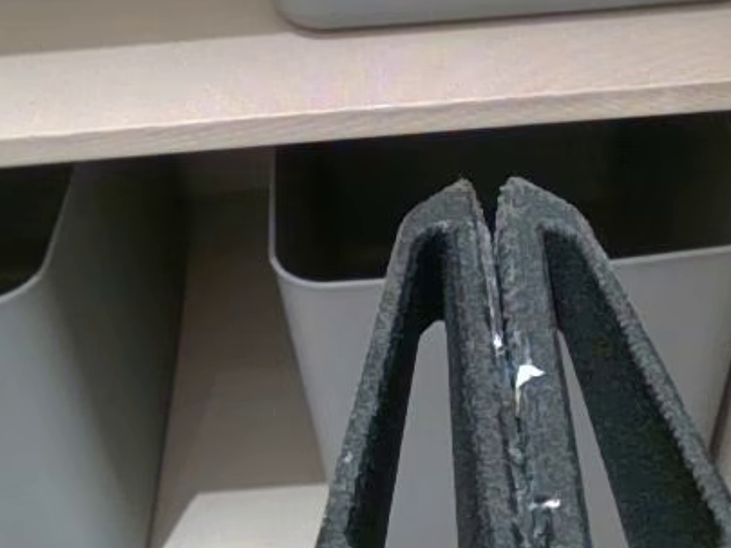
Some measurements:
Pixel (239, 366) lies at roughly 0.93 meters from the camera.
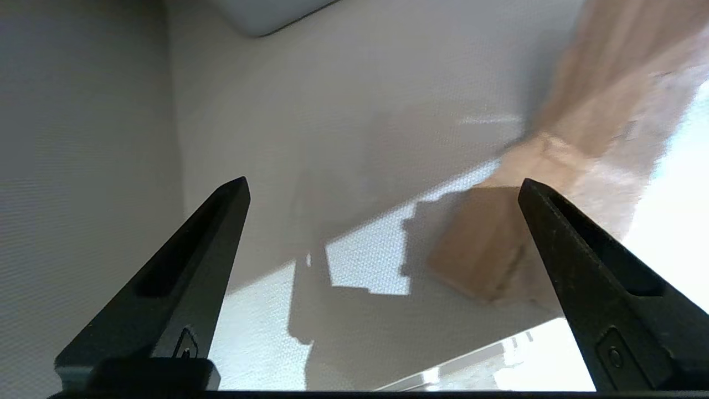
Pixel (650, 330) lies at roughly 0.07 meters from the camera.
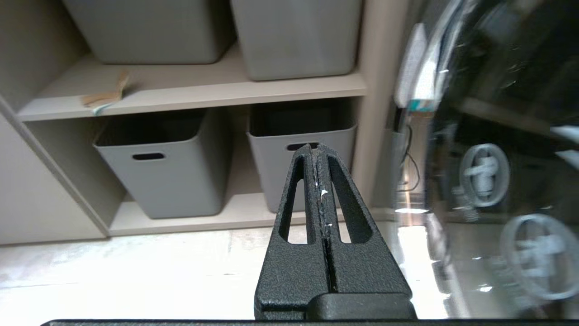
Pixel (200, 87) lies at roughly 0.63 meters from the camera.
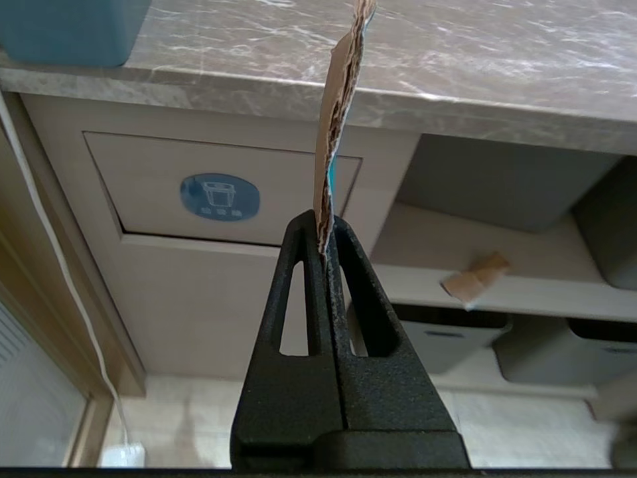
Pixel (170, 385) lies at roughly 1.03 meters from the camera.
